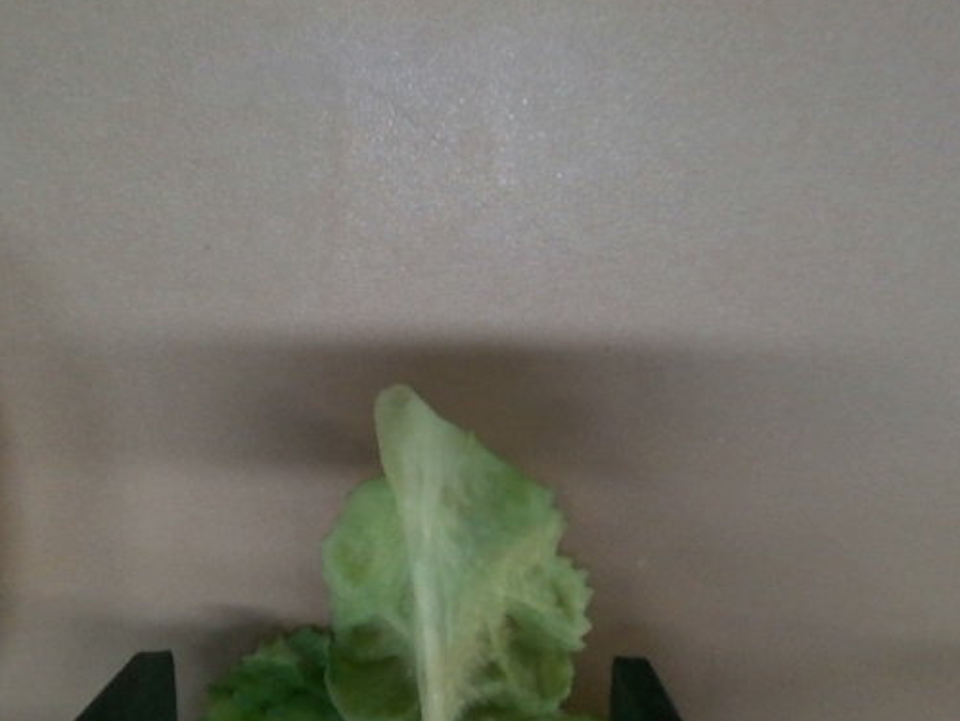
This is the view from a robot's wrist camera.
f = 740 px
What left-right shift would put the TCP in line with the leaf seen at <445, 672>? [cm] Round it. Right by 1cm.
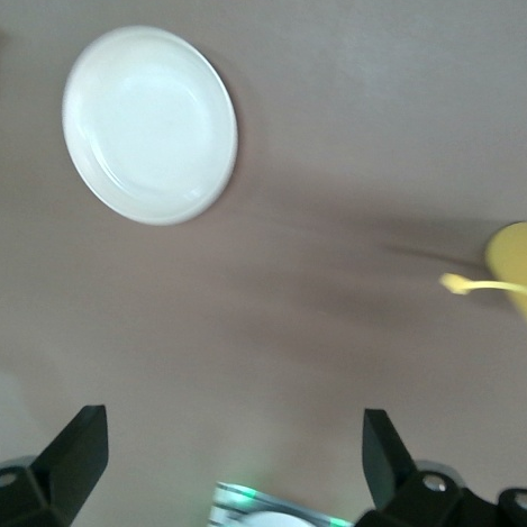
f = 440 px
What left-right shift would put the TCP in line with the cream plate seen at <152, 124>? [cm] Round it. Left by 11cm.
